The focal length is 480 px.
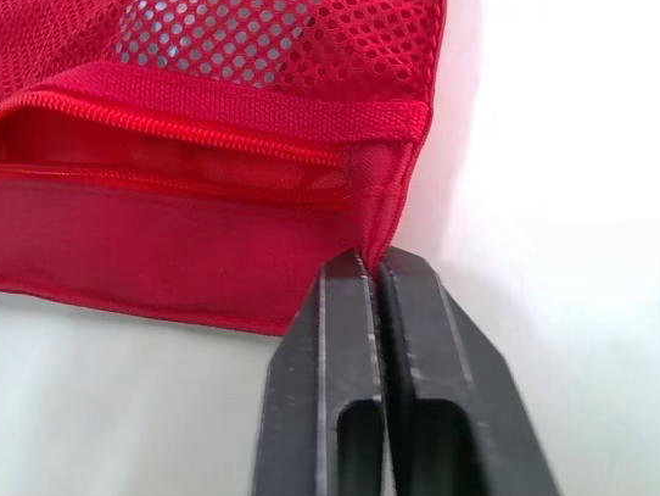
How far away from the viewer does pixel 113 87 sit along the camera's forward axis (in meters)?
0.111

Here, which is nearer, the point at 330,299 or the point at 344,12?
the point at 330,299

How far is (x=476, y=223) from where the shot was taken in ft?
0.347

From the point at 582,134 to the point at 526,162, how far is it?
0.047ft

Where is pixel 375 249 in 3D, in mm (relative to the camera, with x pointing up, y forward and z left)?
(0, 88, -8)

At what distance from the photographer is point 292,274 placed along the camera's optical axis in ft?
0.340

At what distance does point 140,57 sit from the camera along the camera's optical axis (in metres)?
0.118

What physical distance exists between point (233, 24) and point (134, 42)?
0.088ft

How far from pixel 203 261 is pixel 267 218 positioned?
0.018 metres

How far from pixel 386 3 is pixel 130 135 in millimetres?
72

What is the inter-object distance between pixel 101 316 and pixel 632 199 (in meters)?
0.125

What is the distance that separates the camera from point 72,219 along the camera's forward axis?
4.71 inches

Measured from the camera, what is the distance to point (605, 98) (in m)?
0.110

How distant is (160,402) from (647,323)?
0.340ft

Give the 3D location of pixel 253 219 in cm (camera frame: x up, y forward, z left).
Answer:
(0.7, 11.1, 1.8)

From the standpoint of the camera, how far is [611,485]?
0.269 feet

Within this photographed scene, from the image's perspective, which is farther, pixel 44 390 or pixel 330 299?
pixel 44 390

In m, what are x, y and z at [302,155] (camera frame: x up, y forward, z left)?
(0.020, 0.103, 0.006)

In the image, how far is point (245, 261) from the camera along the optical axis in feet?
0.353

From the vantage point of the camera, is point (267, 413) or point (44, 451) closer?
point (267, 413)

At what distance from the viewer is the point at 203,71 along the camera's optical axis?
0.115 m
